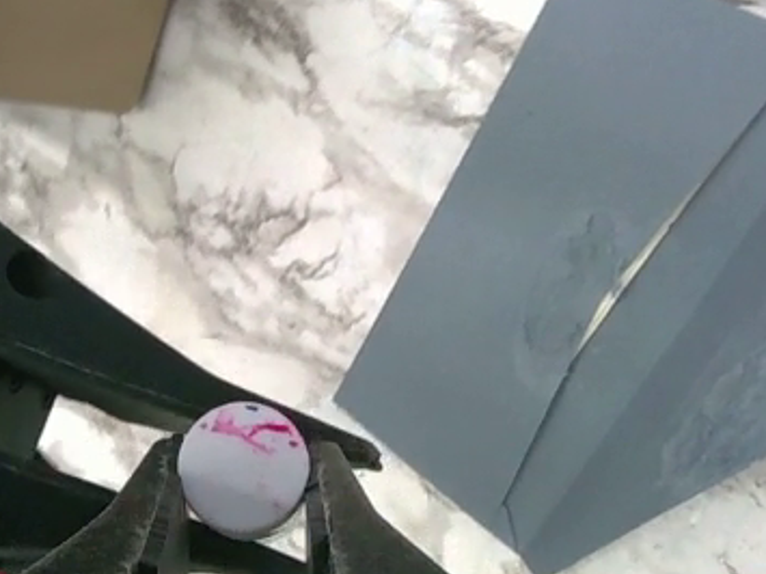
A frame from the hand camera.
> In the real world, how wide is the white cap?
1.9cm
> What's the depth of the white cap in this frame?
12.6cm
